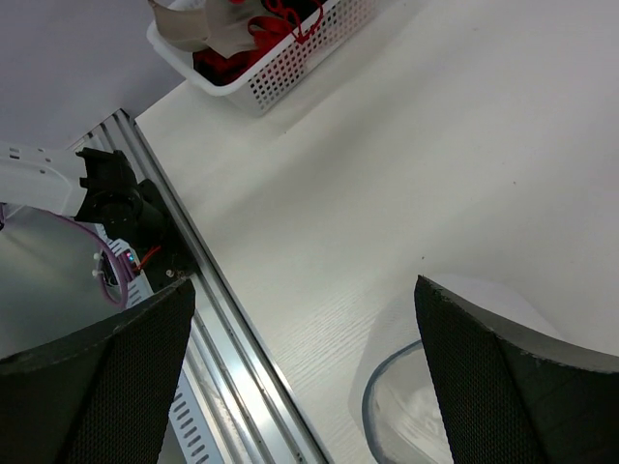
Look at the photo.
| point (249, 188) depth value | 0.547 meters |
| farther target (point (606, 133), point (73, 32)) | point (73, 32) |
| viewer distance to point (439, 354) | 0.121 meters |
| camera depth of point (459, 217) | 0.433 meters |
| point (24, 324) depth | 0.571 meters |
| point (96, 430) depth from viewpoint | 0.080 meters |
